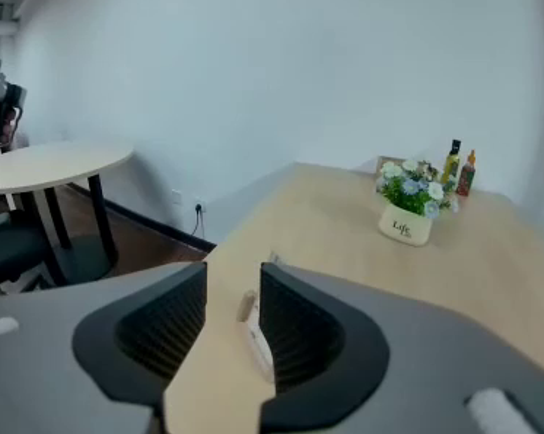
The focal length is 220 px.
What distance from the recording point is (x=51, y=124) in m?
1.682

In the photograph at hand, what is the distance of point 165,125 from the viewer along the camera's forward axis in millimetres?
1156

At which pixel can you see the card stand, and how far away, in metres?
[247,306], 0.312 metres

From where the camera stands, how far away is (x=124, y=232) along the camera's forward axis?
63.04 inches

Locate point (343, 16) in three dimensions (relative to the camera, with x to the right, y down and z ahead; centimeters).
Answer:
(32.8, -76.4, 64.2)

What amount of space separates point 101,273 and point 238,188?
3.453 feet

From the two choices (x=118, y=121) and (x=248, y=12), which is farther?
(x=118, y=121)

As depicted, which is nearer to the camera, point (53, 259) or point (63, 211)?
point (53, 259)

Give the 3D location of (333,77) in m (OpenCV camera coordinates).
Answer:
(0.275, -0.553, 0.786)

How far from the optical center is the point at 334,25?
2.201 feet

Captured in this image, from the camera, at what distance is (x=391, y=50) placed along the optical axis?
663mm

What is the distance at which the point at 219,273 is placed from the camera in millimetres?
398

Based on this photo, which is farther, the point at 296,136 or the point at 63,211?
the point at 63,211

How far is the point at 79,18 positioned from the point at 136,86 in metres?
1.089

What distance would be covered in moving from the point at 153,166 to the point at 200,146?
1.514 feet

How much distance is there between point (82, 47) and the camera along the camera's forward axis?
41.05 inches

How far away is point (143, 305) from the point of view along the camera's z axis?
0.212ft

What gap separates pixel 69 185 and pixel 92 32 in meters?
1.961
